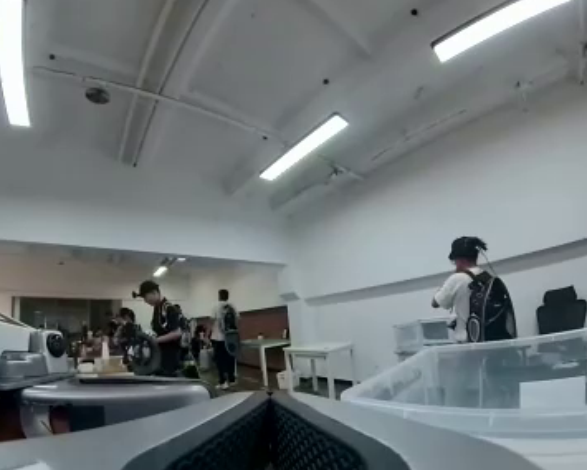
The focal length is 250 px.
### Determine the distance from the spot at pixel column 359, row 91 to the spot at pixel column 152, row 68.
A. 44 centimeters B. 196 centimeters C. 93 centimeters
B.

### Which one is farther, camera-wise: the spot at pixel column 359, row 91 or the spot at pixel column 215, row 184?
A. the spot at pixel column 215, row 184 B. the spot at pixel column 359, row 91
A.

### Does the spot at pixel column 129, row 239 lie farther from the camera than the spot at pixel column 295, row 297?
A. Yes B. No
B.

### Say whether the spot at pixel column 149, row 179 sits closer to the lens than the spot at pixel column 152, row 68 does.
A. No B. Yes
A.

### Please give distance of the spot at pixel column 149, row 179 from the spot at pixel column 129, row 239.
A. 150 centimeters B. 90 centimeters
B.

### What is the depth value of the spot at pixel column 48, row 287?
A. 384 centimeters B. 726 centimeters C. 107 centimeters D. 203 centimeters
A.

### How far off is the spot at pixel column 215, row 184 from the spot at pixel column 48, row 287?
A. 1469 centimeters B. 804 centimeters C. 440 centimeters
C.

